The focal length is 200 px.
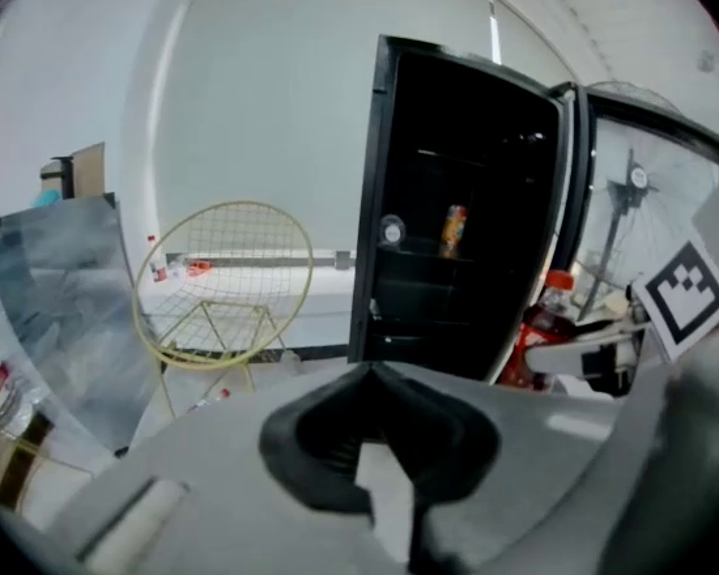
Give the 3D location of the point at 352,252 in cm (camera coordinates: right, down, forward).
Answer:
(-3.6, -17.4, 97.1)

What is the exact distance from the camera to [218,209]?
0.714 metres

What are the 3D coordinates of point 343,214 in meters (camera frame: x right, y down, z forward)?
(-0.078, -0.338, 0.871)

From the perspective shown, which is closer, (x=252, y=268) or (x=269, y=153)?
(x=269, y=153)

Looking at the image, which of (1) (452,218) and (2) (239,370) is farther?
(2) (239,370)

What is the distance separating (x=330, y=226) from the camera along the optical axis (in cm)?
88.4

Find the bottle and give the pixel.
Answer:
[548,323]

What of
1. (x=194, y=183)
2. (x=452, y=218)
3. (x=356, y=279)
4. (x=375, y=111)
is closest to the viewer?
(x=375, y=111)

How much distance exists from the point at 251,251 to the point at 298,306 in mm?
579

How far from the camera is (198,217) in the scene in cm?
70.1

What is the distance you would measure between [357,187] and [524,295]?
77.3 centimetres

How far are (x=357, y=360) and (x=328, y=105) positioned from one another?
3.113 ft

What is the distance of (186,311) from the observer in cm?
67.9

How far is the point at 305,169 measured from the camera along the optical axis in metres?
0.732

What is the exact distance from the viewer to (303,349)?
93.1 centimetres

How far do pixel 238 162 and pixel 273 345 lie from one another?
2.706 feet

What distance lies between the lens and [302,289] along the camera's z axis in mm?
797

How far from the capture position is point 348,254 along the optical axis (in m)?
0.968
